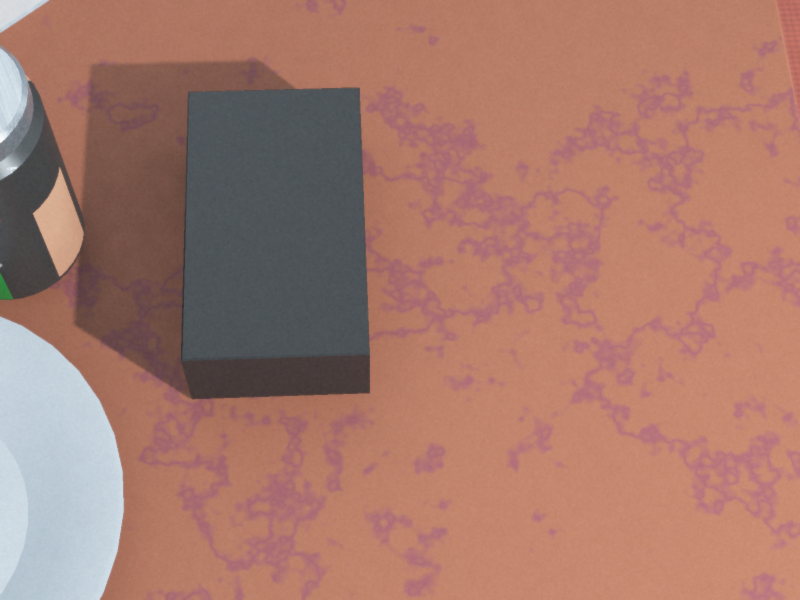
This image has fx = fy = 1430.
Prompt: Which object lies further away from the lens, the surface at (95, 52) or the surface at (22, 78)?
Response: the surface at (95, 52)

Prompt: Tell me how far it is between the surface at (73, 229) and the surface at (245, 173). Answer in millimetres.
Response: Roughly 85 millimeters in a straight line.

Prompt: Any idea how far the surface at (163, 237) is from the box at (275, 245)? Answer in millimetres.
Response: Somewhere around 79 millimeters.

